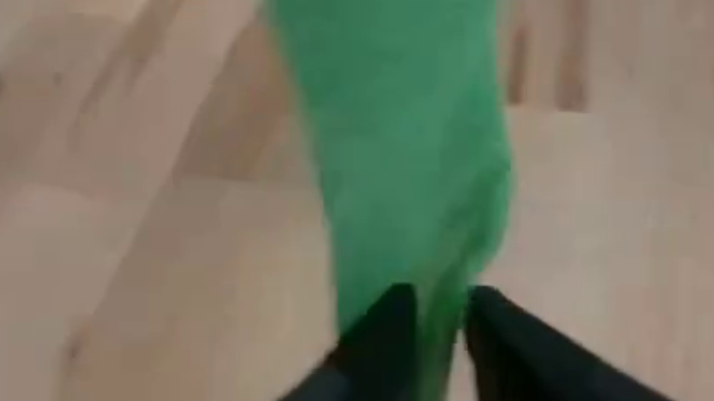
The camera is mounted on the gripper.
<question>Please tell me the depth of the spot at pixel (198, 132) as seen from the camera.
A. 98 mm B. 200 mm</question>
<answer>B. 200 mm</answer>
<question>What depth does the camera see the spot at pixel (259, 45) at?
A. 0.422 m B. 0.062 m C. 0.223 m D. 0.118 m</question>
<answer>C. 0.223 m</answer>
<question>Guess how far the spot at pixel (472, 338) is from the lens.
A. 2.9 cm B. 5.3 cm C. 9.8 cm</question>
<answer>C. 9.8 cm</answer>
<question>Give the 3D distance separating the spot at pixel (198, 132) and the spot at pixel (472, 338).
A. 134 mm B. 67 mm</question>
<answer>A. 134 mm</answer>
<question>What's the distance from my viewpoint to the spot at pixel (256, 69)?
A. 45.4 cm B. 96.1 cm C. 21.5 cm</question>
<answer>C. 21.5 cm</answer>
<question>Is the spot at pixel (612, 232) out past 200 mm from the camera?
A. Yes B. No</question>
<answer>B. No</answer>
